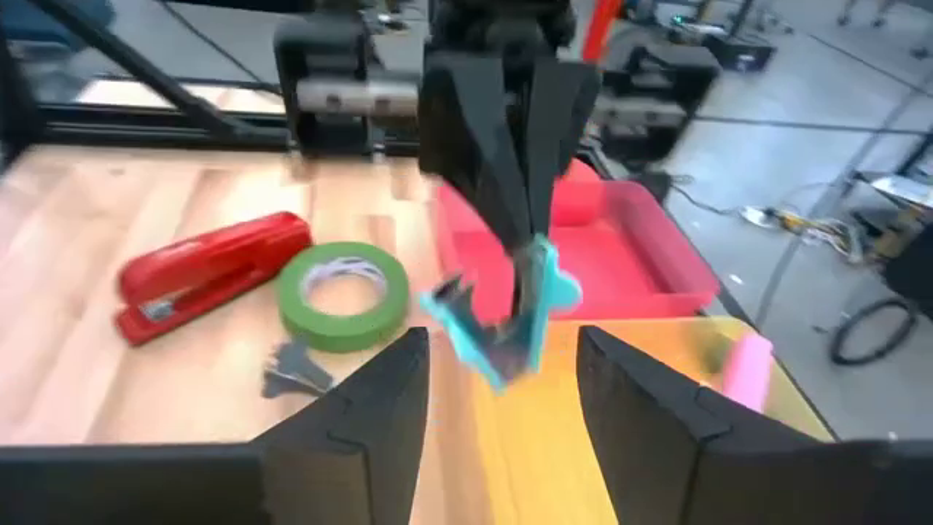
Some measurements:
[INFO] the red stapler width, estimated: 6.2 cm.
